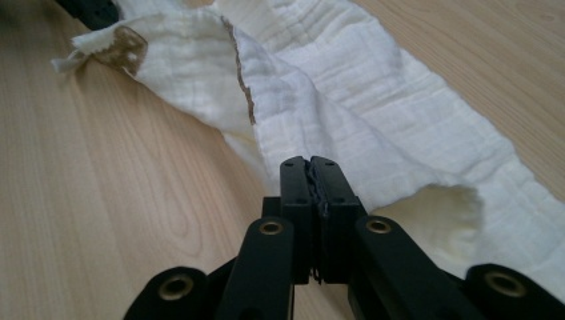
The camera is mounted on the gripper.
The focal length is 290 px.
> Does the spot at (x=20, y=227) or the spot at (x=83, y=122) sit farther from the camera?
The spot at (x=83, y=122).
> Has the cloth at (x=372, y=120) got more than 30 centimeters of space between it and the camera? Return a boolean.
False
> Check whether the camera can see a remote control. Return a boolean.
False
